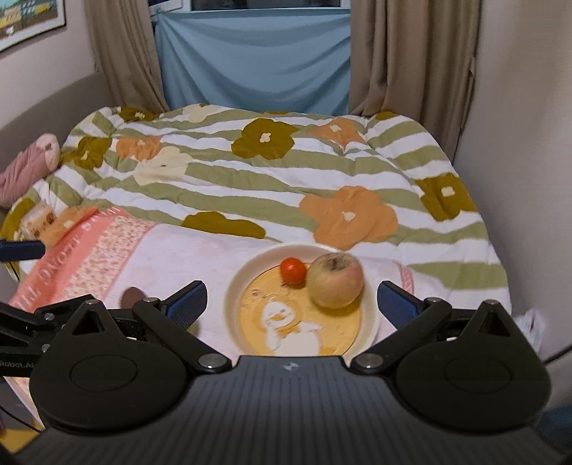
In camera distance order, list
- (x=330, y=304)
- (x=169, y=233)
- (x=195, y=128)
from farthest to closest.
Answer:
(x=195, y=128) → (x=169, y=233) → (x=330, y=304)

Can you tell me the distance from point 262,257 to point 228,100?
136.8 centimetres

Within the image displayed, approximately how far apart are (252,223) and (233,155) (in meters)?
0.362

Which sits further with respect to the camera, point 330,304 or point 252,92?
point 252,92

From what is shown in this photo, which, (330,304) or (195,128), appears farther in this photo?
(195,128)

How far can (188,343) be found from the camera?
6.4cm

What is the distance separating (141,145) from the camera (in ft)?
3.282

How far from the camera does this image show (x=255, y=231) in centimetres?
68.8

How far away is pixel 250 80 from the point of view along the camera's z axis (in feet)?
4.454

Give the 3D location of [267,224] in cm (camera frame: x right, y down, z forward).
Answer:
(-6.0, 0.7, 71.0)

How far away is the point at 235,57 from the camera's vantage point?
1.272 m

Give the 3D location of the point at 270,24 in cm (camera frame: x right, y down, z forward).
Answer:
(-10.1, -104.5, 112.7)

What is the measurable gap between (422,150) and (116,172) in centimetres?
123.4

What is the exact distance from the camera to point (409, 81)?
3.236 feet

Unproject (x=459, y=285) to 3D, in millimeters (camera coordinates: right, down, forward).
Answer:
(398, 152, 522)

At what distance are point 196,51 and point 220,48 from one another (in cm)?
15.4

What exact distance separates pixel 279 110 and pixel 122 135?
875 mm

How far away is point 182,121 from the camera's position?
1205 mm

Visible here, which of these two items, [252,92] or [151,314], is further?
[252,92]

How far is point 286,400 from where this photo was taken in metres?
0.044

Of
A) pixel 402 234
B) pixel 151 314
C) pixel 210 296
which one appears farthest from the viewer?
pixel 402 234

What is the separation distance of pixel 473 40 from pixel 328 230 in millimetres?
1157

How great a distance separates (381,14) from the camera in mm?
799
